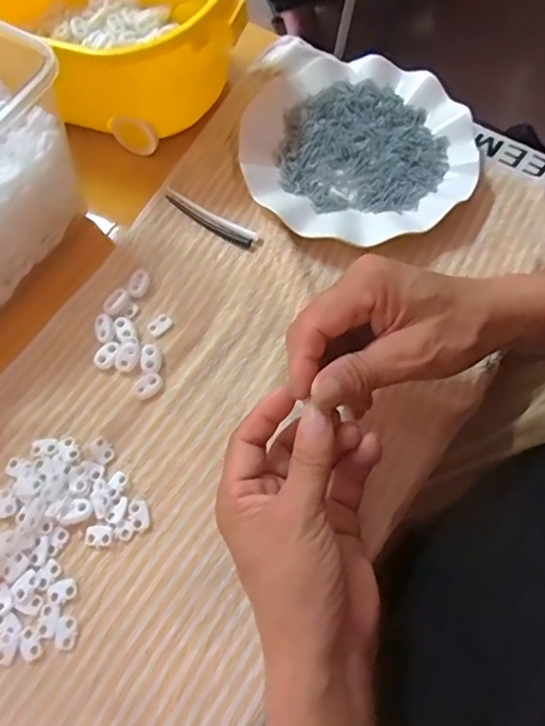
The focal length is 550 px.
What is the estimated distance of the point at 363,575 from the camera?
0.30 meters

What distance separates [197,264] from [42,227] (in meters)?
0.12

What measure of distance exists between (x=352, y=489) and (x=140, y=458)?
144mm

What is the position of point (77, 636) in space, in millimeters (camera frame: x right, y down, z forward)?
(-117, 164, 328)

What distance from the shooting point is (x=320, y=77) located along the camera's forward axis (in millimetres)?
465

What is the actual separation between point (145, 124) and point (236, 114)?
8.5cm

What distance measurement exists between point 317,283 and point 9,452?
250 mm

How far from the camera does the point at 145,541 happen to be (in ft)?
1.14

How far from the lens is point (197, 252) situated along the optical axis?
1.398ft

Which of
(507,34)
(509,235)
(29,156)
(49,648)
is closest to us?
(49,648)

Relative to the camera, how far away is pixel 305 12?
1.13 metres

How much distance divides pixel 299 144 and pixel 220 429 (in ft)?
0.80

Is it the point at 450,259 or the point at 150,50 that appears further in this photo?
the point at 450,259

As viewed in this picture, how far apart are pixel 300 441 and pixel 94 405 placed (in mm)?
171

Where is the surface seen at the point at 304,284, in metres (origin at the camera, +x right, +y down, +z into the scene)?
(0.024, -0.059, 0.407)

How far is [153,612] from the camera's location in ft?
1.10

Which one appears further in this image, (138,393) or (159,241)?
(159,241)

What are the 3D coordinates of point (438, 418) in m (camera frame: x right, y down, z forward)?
(0.112, 0.038, 0.374)

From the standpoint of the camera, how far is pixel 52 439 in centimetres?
37.4

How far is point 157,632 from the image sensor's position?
1.083ft

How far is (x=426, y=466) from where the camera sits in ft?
1.22

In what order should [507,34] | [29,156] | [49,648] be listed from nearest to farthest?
[49,648], [29,156], [507,34]

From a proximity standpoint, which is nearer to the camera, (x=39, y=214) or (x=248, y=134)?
(x=39, y=214)
